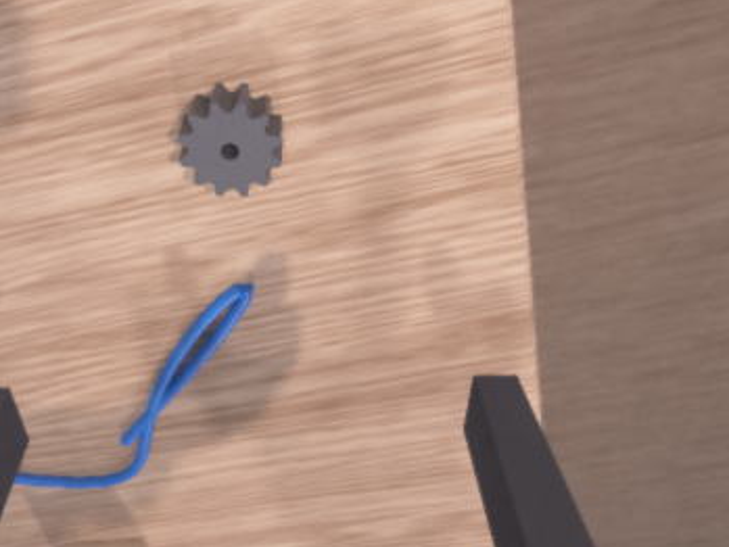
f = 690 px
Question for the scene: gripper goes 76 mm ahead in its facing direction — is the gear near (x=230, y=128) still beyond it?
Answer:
Yes.
